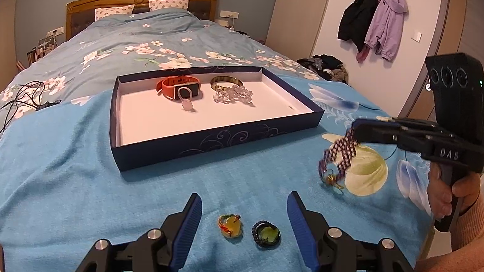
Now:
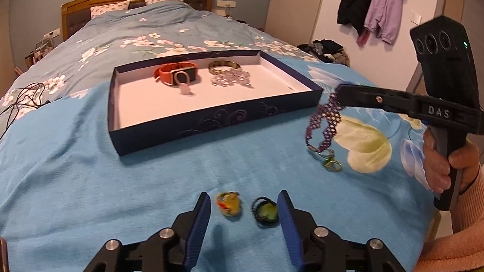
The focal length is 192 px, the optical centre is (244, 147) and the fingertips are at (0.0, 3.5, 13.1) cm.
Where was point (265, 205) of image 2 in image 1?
[265, 228]
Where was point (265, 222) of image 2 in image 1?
[265, 245]
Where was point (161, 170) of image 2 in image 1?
[163, 189]
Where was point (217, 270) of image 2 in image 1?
out of view
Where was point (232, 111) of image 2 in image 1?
[234, 132]
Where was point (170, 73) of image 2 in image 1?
[173, 87]
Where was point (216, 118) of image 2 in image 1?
[218, 138]
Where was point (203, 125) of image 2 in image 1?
[206, 145]
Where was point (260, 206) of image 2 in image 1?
[260, 229]
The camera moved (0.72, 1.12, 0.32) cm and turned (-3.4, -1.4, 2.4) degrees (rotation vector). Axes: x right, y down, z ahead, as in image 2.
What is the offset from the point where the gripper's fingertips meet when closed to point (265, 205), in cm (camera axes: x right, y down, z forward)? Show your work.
Same point in image 1: (265, 228)
Lens distortion: small
Corrected for the turn = (265, 228) rotated by (3.4, 1.4, -2.4) degrees = (272, 214)
Parallax in y = 214 - 205 = 9 px, too small to triangulate
Depth by eye: about 14.9 cm
Right of the camera = (x - centre x) * depth / focal length = (265 - 244) * 14.9 / 192 = 1.6 cm
Down from the camera = (y - centre y) * depth / focal length = (205 - 147) * 14.9 / 192 = 4.5 cm
From the fingertips = (right, down, depth) - fingertips = (1.6, 4.5, 14.9) - (0.0, 3.5, 13.1) = (1.6, 1.0, 1.8) cm
Between the fingers? maybe
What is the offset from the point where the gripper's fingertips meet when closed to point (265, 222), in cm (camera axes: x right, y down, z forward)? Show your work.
Same point in image 1: (265, 245)
Lens distortion: too large to triangulate
Depth by eye: about 14.2 cm
Right of the camera: about 1.7 cm
Down from the camera: about 5.9 cm
From the fingertips = (right, down, depth) - fingertips = (1.7, 5.9, 14.2) - (0.0, 3.5, 13.1) = (1.7, 2.4, 1.1) cm
Between the fingers? no
